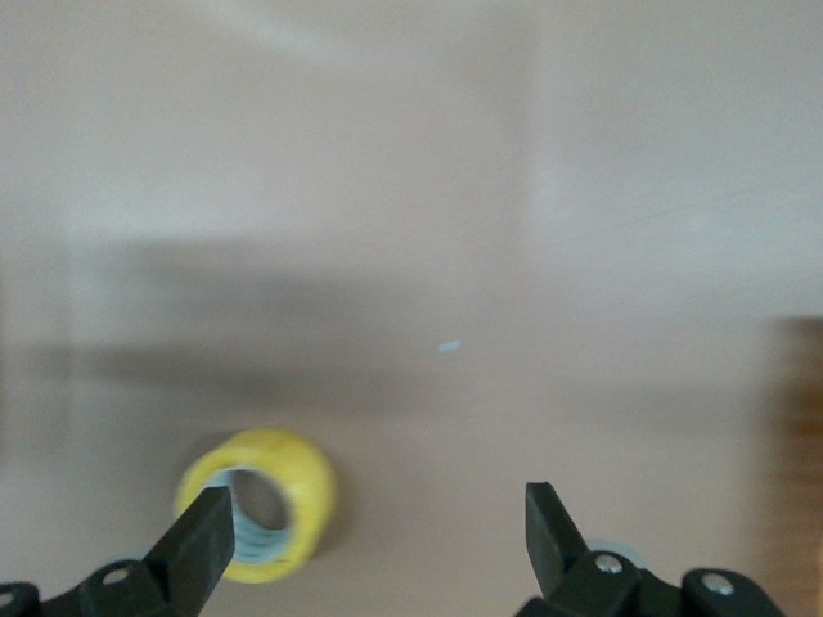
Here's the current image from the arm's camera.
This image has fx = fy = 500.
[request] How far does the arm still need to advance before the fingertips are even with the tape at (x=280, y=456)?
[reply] 18 cm.
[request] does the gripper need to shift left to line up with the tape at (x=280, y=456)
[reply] Yep.
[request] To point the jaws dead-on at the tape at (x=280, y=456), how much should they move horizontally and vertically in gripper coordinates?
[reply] Left: 8 cm; down: 6 cm.
